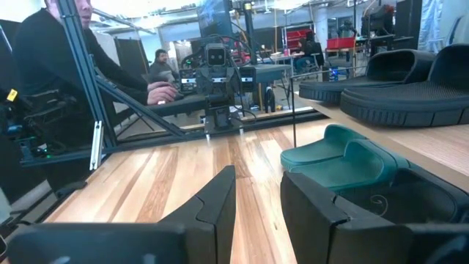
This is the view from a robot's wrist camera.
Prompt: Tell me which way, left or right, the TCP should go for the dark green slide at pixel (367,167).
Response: right

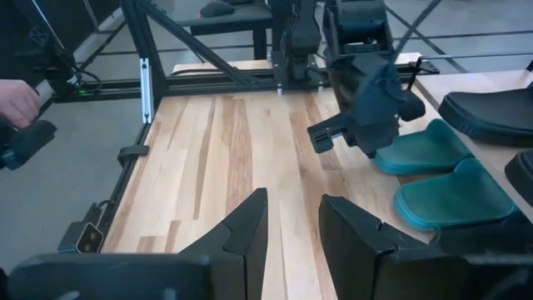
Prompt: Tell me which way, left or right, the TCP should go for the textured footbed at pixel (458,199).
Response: right

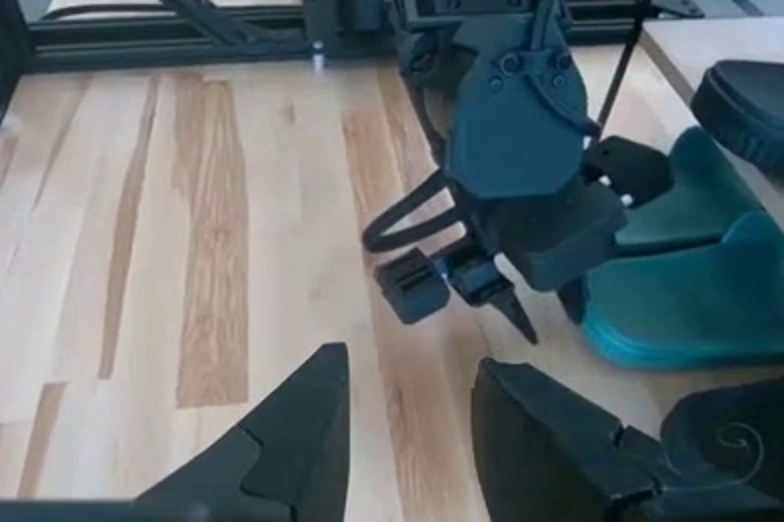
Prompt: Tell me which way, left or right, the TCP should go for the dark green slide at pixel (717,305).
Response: right

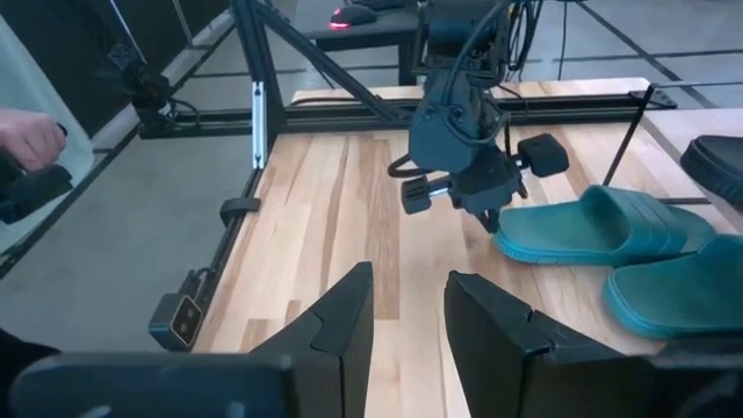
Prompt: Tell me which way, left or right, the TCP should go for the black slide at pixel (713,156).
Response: right

